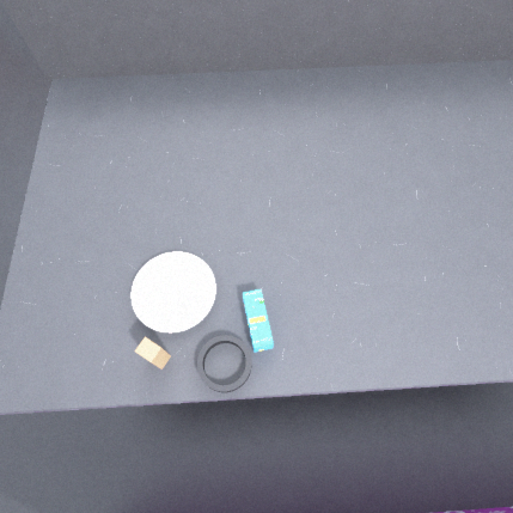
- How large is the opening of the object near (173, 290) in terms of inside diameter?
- 6 inches.
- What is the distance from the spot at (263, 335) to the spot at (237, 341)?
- 2 inches.
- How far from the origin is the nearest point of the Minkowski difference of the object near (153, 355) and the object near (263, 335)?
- 6 inches.
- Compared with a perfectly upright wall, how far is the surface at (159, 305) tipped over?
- 90°.
